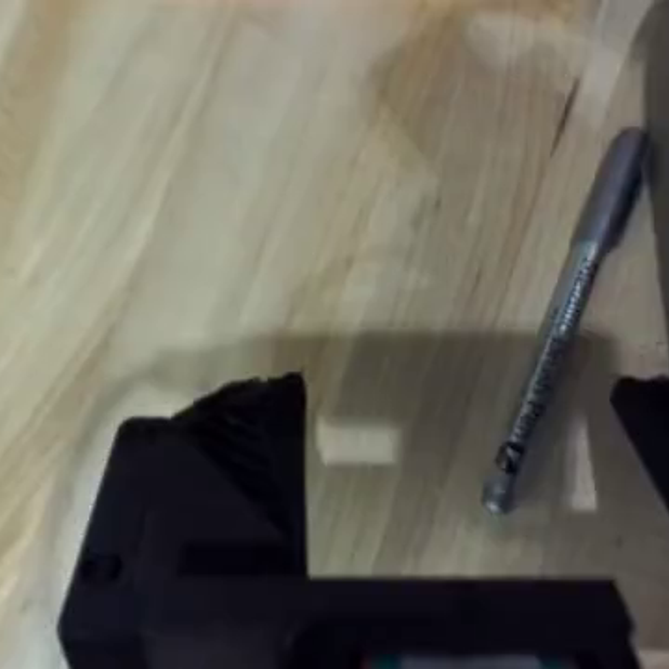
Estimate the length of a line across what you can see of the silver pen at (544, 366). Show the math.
True size: about 14.5 cm
Endpoints: (488, 510), (639, 126)
Apparent size = sqrt((639 - 488)^2 + (510 - 126)^2) = 413 px
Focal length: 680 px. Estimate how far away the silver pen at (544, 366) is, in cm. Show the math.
Depth = focal length * true size / apparent size = 680 * 14.5 / 413 = 23.9 cm
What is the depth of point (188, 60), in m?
0.276
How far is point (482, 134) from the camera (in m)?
0.254
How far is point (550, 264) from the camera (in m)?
0.244
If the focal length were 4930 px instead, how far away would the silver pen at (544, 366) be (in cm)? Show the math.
Depth = focal length * true size / apparent size = 4930 * 14.5 / 413 = 173.1 cm
